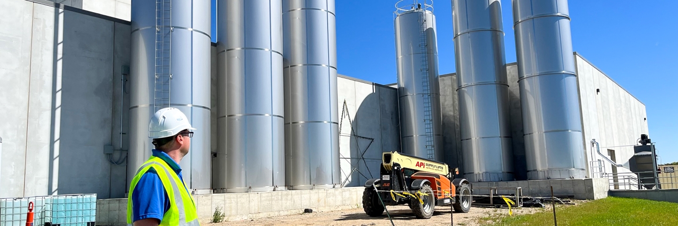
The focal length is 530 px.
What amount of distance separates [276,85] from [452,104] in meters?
14.8

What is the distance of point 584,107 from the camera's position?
93.7ft

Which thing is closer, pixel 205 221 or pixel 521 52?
pixel 205 221

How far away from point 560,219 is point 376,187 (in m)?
5.53

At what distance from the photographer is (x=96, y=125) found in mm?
17531

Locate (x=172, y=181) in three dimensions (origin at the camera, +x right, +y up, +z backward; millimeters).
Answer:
(-966, -400, -3098)

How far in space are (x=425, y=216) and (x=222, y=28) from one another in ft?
35.4

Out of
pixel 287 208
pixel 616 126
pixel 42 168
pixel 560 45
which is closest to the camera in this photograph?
pixel 42 168

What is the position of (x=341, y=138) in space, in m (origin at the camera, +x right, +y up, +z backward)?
(0.11, -1.29, -26.86)

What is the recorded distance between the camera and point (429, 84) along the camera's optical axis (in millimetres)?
28859

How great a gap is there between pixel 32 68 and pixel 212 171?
730 centimetres

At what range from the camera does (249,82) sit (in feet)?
65.7

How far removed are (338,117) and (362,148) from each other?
2692 mm

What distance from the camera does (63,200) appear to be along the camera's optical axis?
1473cm

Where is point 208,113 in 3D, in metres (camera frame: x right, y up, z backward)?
(-4.54, -0.02, -18.53)

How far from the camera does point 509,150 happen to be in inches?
1066

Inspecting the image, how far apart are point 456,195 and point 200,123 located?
29.1 ft

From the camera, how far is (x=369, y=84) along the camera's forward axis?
29828 mm

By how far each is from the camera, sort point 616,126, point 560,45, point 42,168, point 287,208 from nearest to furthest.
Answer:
1. point 42,168
2. point 287,208
3. point 560,45
4. point 616,126

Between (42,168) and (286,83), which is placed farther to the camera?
(286,83)

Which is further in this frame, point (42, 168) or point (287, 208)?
point (287, 208)

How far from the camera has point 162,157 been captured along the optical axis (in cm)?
325

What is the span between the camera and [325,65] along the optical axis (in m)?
23.0
